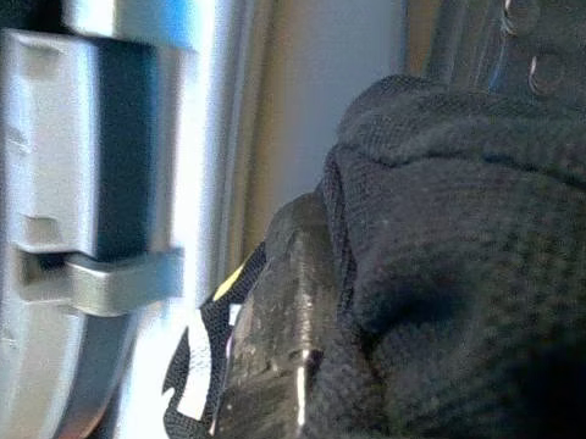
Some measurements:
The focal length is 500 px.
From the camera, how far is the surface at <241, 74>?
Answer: 150 millimetres
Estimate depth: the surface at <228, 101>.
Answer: 152 millimetres
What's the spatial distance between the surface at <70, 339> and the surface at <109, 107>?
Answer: 82 millimetres
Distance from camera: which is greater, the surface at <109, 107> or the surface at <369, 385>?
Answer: the surface at <109, 107>
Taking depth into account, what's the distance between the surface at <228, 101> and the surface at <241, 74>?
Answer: 9 millimetres
